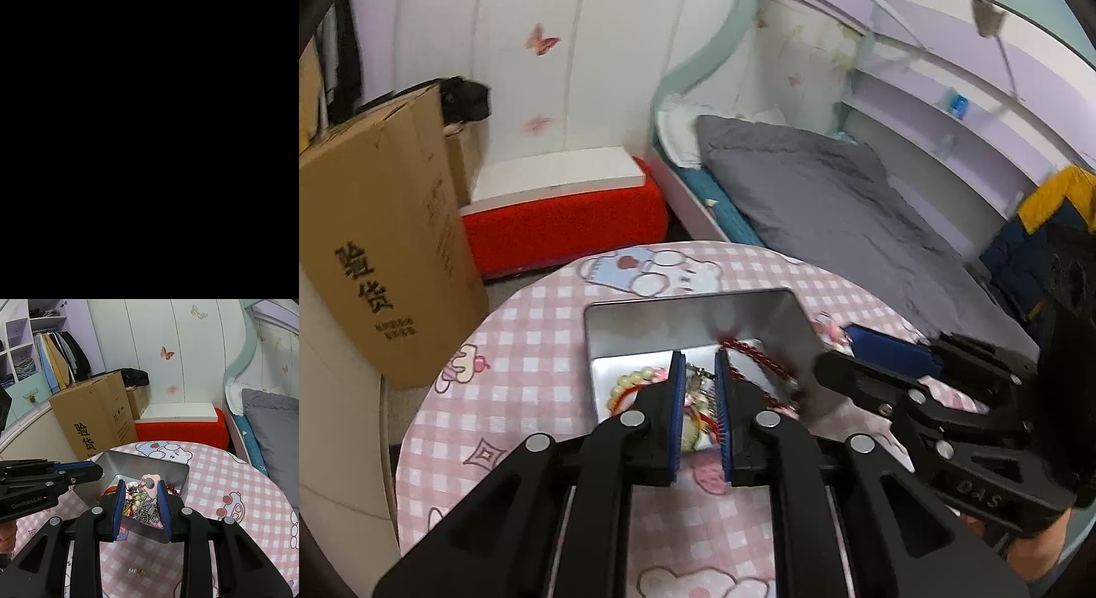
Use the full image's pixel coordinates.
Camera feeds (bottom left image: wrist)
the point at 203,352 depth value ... 94 cm
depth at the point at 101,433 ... 83 cm
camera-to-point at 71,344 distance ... 87 cm
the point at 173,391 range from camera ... 124 cm
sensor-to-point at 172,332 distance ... 88 cm
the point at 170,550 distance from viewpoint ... 15 cm
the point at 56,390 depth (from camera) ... 85 cm
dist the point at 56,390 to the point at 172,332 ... 105 cm
